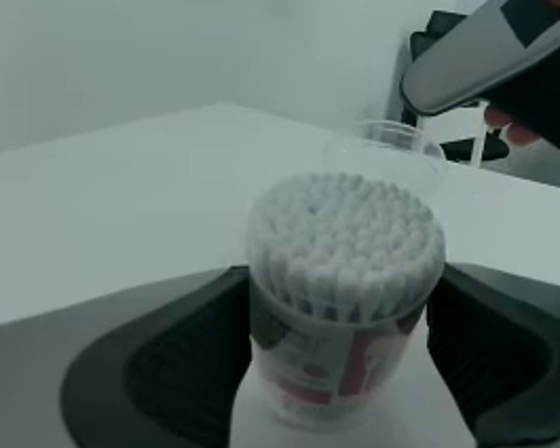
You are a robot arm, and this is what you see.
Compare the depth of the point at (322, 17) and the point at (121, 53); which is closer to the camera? the point at (121, 53)
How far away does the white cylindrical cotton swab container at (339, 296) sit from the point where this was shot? 0.070 meters
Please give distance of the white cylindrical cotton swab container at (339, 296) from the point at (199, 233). 0.157 meters
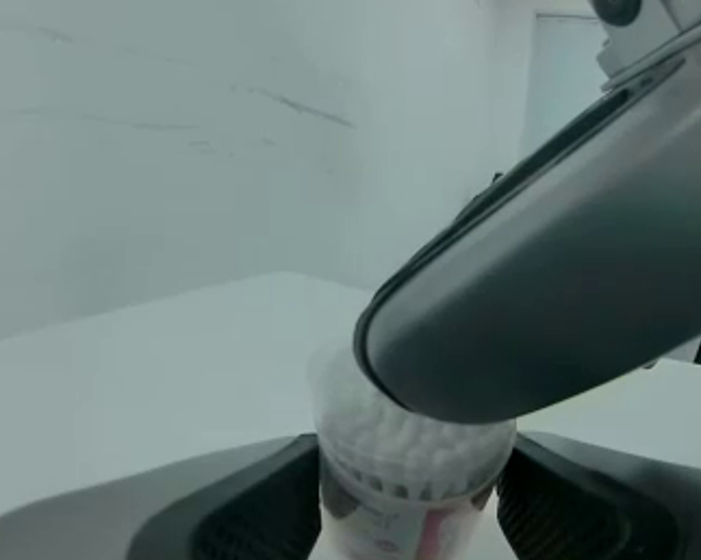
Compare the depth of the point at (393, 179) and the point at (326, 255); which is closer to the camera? the point at (326, 255)
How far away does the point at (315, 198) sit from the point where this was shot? 0.808 meters
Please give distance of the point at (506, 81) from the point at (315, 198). 1.917 meters
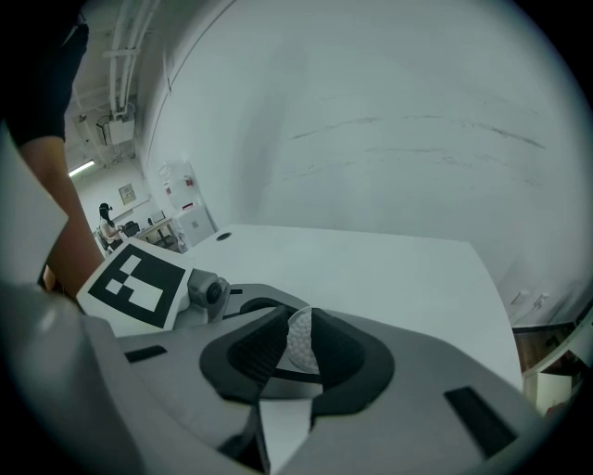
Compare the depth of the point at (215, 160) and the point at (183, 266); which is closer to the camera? the point at (183, 266)
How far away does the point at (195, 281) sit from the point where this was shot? 0.091 meters
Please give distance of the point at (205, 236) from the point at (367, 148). 1.454 meters
